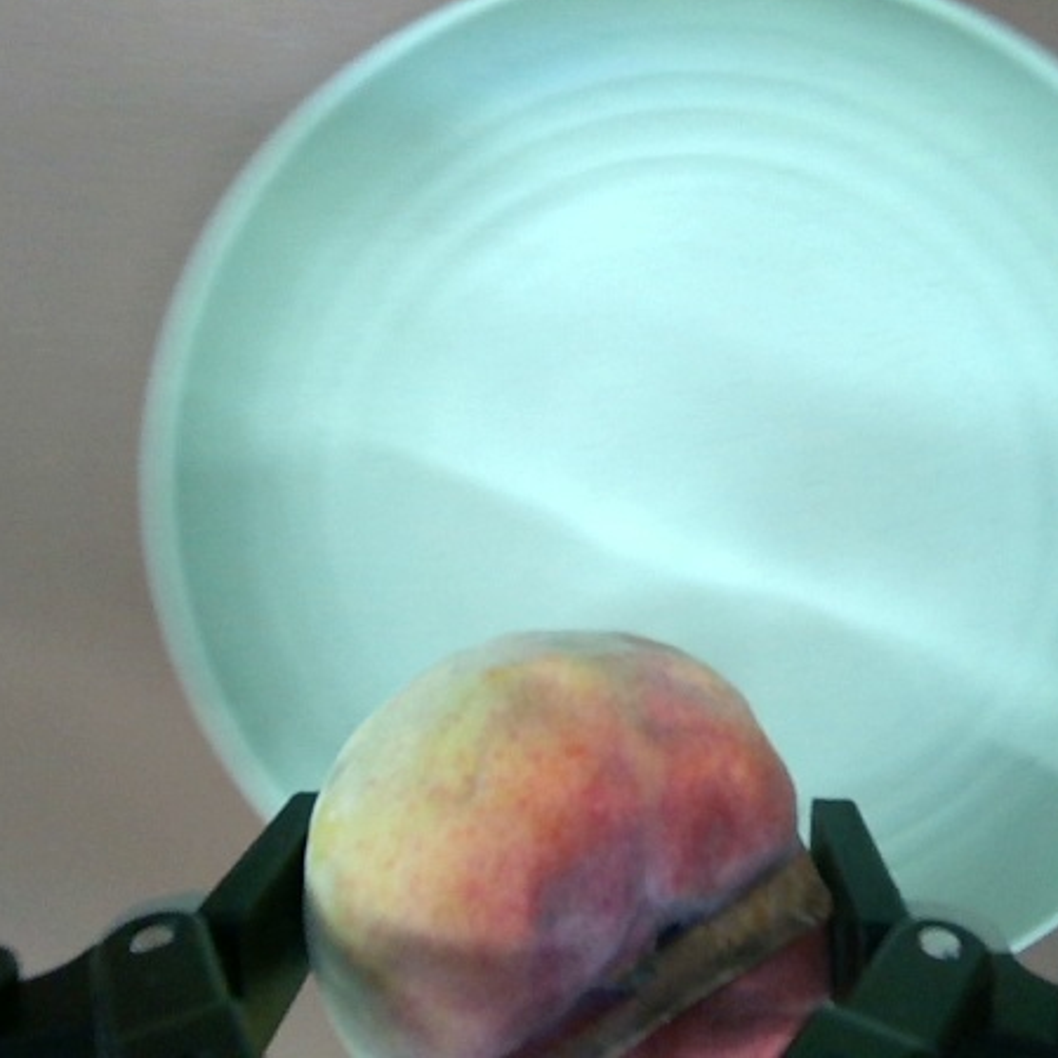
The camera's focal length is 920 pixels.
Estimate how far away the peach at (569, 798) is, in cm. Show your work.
Physical size ≈ 6.8 cm
Edge pixels: (321, 981), (727, 683)
Size in pixels = √((727 − 321)² + (981 − 683)²) = 504 px
Depth = focal length × physical size / size in pixels = 920 × 6.8 / 504 = 12.4 cm
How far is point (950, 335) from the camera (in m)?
0.191
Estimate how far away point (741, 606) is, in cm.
21.0
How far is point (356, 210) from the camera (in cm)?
18.5
